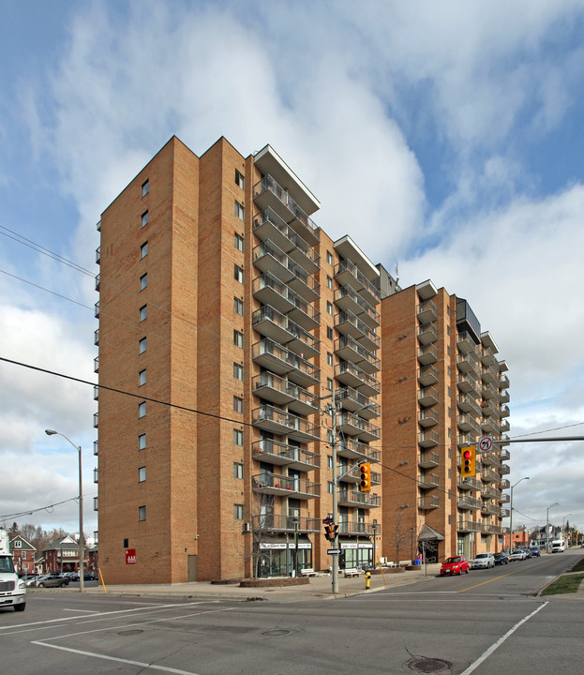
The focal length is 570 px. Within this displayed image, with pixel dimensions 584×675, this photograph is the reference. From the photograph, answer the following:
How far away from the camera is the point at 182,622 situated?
16484mm

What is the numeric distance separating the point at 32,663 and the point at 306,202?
147 ft

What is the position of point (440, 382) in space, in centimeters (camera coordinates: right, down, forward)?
(1758, 528, 6775)

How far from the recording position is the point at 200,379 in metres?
40.3

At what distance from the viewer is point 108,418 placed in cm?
4512

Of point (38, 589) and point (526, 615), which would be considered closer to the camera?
point (526, 615)

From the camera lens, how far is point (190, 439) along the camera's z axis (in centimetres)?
3897

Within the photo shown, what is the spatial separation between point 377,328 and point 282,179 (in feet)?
89.7

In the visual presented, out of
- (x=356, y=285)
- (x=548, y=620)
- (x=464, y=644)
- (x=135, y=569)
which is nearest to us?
(x=464, y=644)

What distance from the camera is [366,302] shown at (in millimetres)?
62469

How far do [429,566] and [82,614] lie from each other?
144ft

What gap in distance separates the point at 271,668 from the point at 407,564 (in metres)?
49.3

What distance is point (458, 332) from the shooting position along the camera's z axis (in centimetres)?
7550

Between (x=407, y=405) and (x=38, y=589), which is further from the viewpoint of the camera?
(x=407, y=405)

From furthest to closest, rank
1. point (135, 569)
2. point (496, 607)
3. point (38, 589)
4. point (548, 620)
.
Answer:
point (38, 589) → point (135, 569) → point (496, 607) → point (548, 620)

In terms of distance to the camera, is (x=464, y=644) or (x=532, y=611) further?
(x=532, y=611)

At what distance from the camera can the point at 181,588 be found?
109 ft

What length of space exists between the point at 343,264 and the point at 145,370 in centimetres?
2488

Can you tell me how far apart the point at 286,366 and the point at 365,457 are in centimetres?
1792

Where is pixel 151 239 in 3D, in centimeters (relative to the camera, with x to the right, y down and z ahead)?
(-1070, -745, 4344)

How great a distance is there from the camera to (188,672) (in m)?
9.78

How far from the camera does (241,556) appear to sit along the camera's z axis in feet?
124

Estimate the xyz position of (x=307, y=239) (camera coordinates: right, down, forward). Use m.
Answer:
(1.45, -8.91, 51.91)
